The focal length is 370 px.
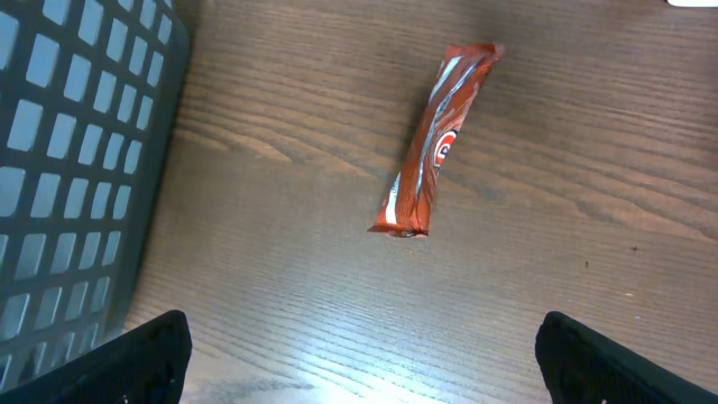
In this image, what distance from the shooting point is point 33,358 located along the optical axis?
9.10 inches

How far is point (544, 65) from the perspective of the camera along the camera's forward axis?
0.309 meters

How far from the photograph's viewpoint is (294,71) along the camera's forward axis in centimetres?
33.6

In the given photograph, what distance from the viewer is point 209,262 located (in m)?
0.330

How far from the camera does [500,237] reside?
30.1cm

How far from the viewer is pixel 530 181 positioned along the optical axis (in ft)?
0.990

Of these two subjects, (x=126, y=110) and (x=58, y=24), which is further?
(x=126, y=110)

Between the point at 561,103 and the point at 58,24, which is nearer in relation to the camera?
the point at 58,24

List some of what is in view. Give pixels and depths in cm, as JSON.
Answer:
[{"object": "basket", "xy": [77, 168], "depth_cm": 23.5}, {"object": "orange-red snack bar", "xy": [435, 141], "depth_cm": 29.0}]

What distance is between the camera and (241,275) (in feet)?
1.066

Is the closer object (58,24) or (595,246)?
(58,24)

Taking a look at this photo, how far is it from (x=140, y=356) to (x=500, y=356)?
0.283 metres

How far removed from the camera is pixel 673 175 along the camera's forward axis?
0.289m

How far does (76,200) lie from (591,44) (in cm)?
41.2

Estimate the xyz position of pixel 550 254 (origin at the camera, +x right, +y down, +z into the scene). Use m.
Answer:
(0.153, 0.041, 0.295)

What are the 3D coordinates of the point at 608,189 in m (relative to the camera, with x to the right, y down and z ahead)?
(0.201, -0.012, 0.294)

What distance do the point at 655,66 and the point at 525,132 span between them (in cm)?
11.8

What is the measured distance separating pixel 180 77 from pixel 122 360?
0.329 meters
